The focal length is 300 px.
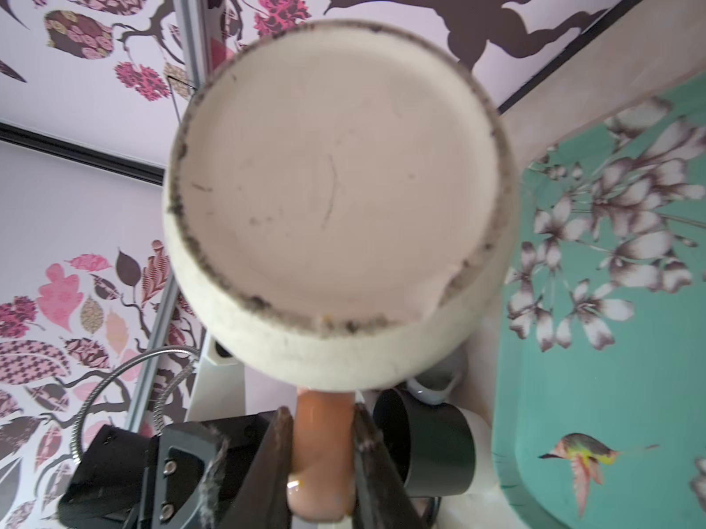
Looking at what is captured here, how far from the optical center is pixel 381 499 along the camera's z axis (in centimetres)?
6.3

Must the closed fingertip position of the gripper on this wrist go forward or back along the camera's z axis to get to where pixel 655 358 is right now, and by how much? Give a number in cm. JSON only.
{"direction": "forward", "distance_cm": 12.3}

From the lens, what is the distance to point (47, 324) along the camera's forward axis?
1.931ft

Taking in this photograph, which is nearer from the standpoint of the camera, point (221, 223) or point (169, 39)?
point (221, 223)

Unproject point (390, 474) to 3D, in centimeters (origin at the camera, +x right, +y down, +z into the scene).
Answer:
(0.8, 4.4, 7.0)

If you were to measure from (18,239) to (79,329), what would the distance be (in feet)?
0.767

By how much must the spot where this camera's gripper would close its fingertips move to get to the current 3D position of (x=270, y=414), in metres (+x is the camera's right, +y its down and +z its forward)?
(-0.060, 0.068, 0.148)

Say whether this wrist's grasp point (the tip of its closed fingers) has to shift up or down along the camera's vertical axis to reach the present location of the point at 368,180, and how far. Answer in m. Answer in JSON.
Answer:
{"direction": "up", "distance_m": 0.066}

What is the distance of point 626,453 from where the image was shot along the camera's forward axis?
0.222 m

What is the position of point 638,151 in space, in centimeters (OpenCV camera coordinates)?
(22.0, -8.2, 25.3)

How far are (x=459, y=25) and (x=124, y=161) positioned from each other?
2.548 feet

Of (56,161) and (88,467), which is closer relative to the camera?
(88,467)

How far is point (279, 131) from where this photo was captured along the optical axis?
7.0 centimetres

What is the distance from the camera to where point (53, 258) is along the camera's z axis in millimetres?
611

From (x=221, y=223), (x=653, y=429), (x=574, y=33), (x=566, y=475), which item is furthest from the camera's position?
(x=574, y=33)

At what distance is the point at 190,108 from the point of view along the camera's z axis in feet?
0.221

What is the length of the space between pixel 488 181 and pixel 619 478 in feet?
0.857

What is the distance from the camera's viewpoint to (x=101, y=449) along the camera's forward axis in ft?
0.757

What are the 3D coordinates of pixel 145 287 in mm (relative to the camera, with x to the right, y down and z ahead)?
(-510, 53, 680)

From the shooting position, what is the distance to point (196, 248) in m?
0.060

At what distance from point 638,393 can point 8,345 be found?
3.201 ft

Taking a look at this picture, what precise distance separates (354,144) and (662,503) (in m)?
0.277

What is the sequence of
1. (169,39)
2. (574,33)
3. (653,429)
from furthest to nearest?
1. (169,39)
2. (574,33)
3. (653,429)

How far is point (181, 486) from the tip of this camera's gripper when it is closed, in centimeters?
15.2

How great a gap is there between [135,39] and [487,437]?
2.181ft

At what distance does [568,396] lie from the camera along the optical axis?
262 millimetres

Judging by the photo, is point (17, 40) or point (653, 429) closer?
point (653, 429)
